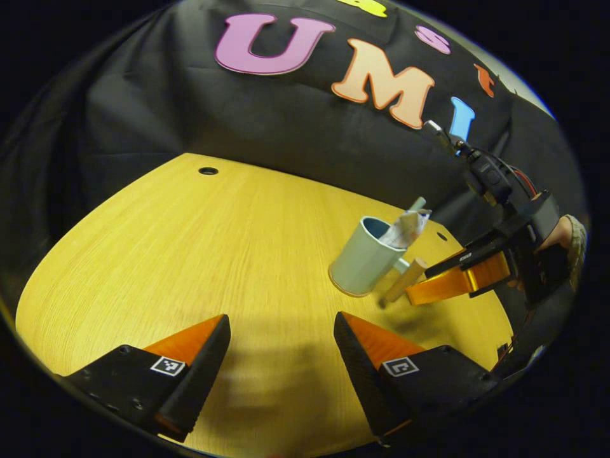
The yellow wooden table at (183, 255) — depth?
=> Approximately 22.7 cm.
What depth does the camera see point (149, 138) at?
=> 42.1 cm from the camera.
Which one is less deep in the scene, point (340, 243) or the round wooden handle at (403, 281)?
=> The round wooden handle at (403, 281) is nearer the lens.
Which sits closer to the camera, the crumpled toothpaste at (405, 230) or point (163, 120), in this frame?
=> The crumpled toothpaste at (405, 230), it seems.
